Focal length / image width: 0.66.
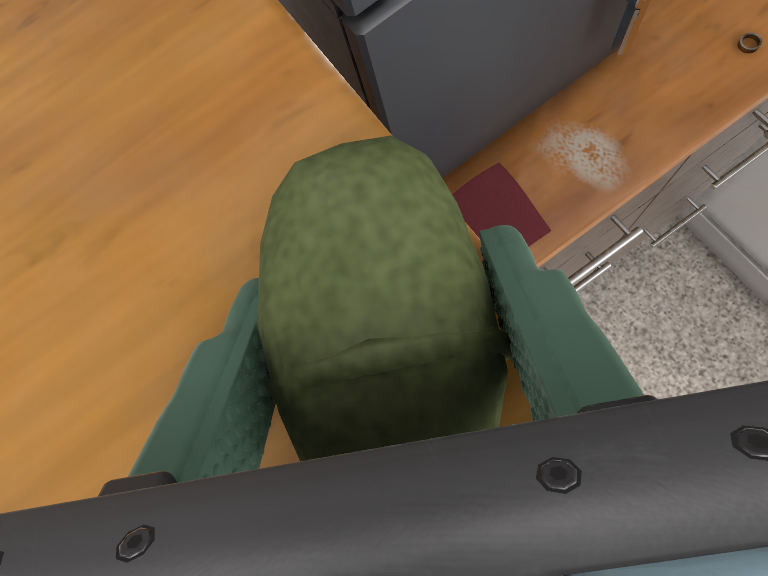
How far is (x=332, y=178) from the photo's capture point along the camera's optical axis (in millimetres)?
121

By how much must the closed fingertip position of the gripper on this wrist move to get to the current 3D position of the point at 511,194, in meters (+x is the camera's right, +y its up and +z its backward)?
(0.142, 0.102, -0.420)

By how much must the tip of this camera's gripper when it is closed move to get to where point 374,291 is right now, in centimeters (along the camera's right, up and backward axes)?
(-0.1, -0.3, 4.5)

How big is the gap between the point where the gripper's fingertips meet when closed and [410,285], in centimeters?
4.6

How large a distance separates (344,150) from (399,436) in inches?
2.72

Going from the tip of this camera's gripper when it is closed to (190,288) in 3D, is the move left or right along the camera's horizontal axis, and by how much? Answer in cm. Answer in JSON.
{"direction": "left", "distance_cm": 6.6}

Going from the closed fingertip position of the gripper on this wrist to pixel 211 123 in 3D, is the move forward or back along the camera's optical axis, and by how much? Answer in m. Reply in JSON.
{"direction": "forward", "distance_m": 0.040}

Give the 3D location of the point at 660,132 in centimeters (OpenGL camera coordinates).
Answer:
(30.1, 16.9, -56.3)

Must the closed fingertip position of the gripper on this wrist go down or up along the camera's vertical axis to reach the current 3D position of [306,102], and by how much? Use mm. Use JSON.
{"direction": "up", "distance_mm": 66}

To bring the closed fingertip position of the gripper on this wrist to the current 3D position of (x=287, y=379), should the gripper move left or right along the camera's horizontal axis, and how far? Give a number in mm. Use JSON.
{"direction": "left", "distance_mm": 20}

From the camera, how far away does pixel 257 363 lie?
12.3 centimetres

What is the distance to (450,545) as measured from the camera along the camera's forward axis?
0.053 metres

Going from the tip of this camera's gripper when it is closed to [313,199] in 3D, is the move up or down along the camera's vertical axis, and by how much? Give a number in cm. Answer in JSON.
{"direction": "up", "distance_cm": 1.9}

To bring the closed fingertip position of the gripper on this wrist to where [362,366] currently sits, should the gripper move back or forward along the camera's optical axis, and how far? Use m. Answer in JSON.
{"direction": "back", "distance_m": 0.050}

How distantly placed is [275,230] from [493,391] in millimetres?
62

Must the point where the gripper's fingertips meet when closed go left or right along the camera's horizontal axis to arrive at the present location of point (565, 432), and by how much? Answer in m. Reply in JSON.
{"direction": "right", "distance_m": 0.022}

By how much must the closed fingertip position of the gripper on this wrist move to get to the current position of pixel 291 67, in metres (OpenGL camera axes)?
(-0.034, 0.081, -0.040)

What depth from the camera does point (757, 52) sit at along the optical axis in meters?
0.567

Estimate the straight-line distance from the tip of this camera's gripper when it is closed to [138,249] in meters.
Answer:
0.094

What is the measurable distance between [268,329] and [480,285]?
0.049 metres
